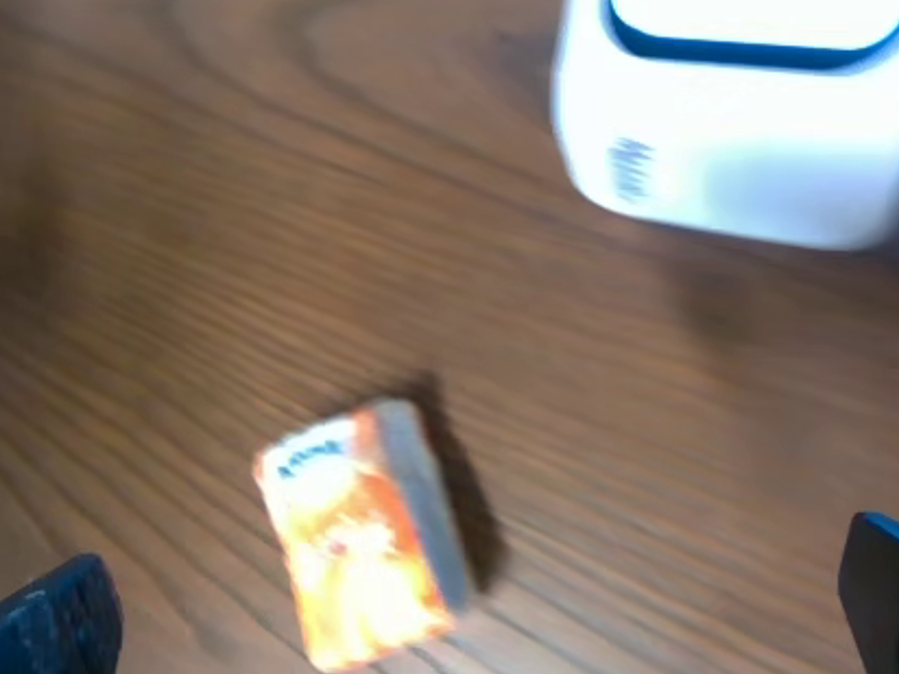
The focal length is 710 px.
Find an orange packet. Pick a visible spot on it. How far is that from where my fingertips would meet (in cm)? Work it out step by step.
Where the fingertips would meet: pixel (457, 599), depth ~ 9.5 cm
Orange packet: pixel (345, 474), depth ~ 22.5 cm
Forward = object depth - fingertip depth = 22.5 - 9.5 = 13.0 cm
Right of the fingertips ~ -3.6 cm
Down from the fingertips ~ 0.8 cm
Straight-line distance = sqrt(forward**2 + right**2 + down**2) = sqrt(13.0**2 + (-3.6)**2 + 0.8**2) = 13.5 cm
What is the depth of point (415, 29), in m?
0.282
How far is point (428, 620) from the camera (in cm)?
21.0
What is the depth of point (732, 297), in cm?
22.1
